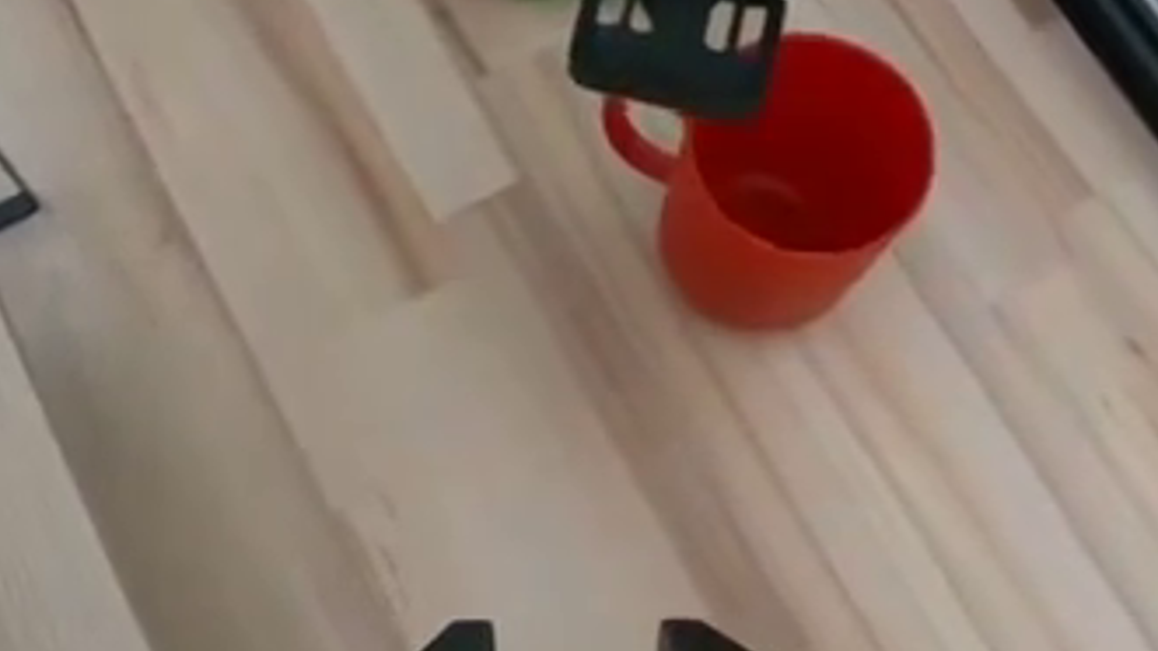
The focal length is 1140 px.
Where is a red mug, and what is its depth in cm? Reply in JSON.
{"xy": [799, 180], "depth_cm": 45.8}
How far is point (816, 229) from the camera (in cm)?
46.2
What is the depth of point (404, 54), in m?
0.508
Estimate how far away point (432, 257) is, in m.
0.484
